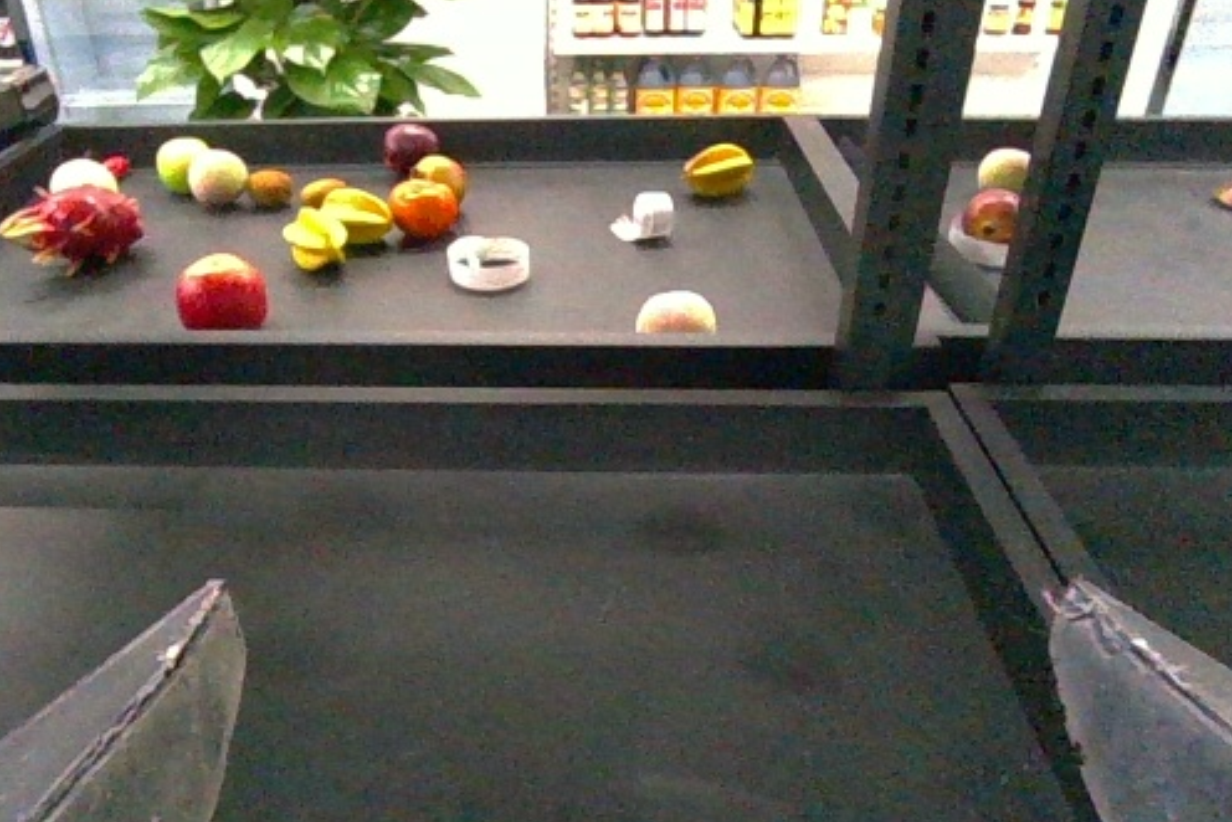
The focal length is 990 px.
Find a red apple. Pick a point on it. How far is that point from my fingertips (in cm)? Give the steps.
Where the fingertips would meet: pixel (623, 606), depth ~ 10.0 cm
Red apple: pixel (222, 291), depth ~ 112.1 cm
Forward = object depth - fingertip depth = 112.1 - 10.0 = 102.1 cm
Right of the fingertips ~ -37.5 cm
Down from the fingertips ~ -12.7 cm
Distance = sqrt(forward**2 + right**2 + down**2) = sqrt(102.1**2 + (-37.5)**2 + (-12.7)**2) = 109.5 cm
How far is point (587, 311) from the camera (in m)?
1.194
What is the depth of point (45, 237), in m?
1.290
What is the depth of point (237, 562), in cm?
78.8
